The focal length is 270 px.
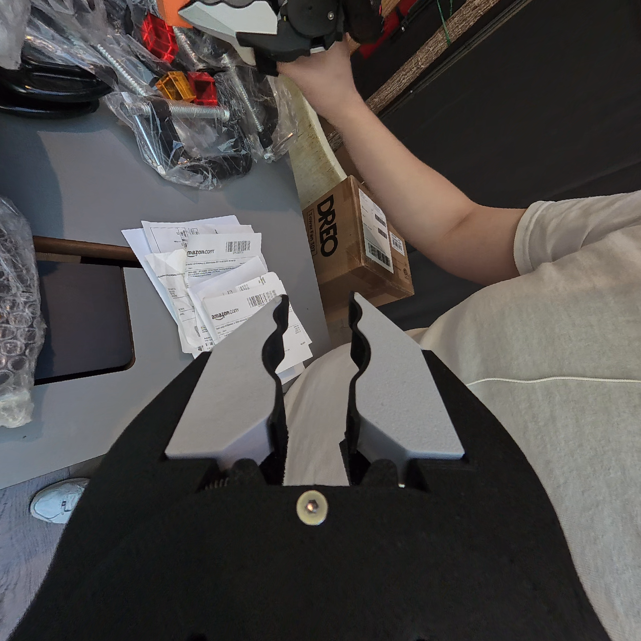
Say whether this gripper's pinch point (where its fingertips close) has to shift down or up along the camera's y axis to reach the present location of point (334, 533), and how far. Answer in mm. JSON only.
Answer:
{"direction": "down", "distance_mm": 52}

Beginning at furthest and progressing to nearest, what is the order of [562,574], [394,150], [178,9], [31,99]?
[394,150] > [178,9] > [31,99] > [562,574]

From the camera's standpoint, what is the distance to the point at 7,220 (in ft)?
0.567

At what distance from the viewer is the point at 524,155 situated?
146.8 cm

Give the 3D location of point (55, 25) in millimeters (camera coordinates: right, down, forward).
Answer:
(-218, -242, 221)

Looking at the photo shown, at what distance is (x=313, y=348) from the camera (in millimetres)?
408

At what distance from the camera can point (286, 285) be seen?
0.398 m

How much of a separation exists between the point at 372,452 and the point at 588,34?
2235 mm

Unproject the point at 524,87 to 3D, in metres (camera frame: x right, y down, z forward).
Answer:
(1.093, -1.248, 1.442)

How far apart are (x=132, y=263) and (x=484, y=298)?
0.365m

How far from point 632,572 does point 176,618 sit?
225 millimetres

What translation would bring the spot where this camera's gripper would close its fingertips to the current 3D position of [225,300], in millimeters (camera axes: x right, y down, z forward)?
(-100, -7, 133)

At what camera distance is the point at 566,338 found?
206 millimetres

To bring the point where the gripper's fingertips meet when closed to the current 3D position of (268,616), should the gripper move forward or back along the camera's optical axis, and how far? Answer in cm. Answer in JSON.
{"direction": "back", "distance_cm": 11.4}

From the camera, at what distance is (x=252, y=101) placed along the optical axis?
0.366m

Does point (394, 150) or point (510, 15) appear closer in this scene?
point (394, 150)

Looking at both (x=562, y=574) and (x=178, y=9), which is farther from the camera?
(x=178, y=9)

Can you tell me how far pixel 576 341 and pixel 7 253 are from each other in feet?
1.271

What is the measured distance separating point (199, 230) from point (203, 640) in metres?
0.335

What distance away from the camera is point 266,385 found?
0.265ft

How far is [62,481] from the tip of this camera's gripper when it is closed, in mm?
1121

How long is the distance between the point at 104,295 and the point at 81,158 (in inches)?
5.15

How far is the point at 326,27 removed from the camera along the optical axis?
25.2cm

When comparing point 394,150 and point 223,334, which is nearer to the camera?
point 223,334

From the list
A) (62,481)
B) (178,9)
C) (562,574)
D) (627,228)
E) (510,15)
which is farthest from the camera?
(510,15)

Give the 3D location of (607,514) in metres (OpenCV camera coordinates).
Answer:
(0.162, 0.109, 0.151)

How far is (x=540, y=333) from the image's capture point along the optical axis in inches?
8.62
